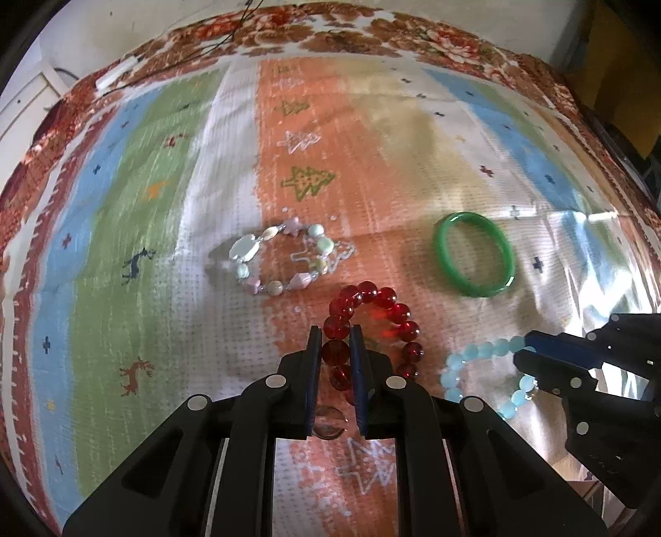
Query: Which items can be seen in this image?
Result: Beaded bracelets, a green bangle, striped cloth, floral fabric and black grippers.
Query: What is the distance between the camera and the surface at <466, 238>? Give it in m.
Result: 0.183 meters
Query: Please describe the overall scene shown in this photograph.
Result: Several pieces of round jewellery lie on a striped, multicoloured cloth decorated with small motifs, with a floral-patterned fabric around its edge. Black gripper jaws reach in from the bottom of the view around a string of beads, and another black gripper enters from the right.
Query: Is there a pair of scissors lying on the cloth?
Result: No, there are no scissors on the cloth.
